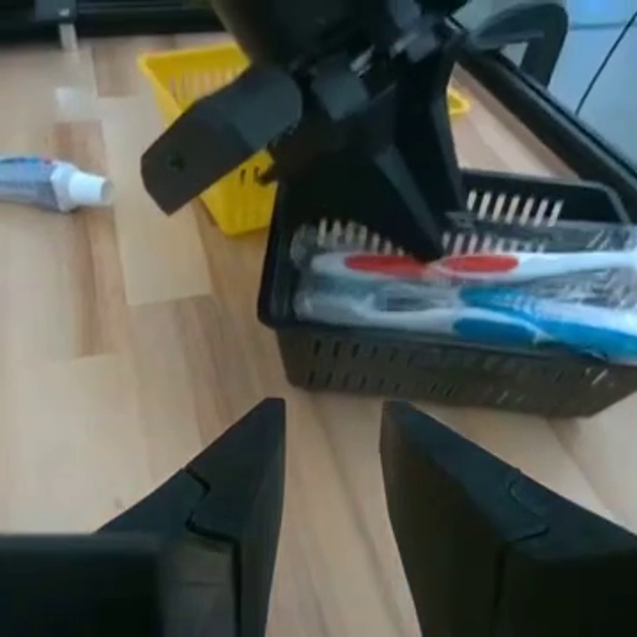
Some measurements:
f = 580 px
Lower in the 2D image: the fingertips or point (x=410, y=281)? the fingertips
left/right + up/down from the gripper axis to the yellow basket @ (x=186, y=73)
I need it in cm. 7 to the left, 7 up
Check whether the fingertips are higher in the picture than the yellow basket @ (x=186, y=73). no
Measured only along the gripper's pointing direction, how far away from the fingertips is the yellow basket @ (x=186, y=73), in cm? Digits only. 27
